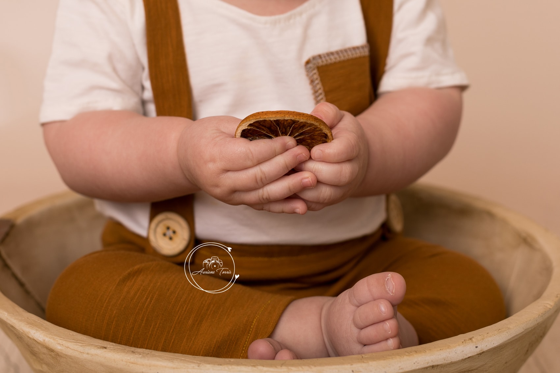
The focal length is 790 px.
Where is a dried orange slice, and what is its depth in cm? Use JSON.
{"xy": [285, 127], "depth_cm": 46.9}
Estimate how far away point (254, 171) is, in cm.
48.0
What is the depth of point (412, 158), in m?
0.64
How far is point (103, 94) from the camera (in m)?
0.64
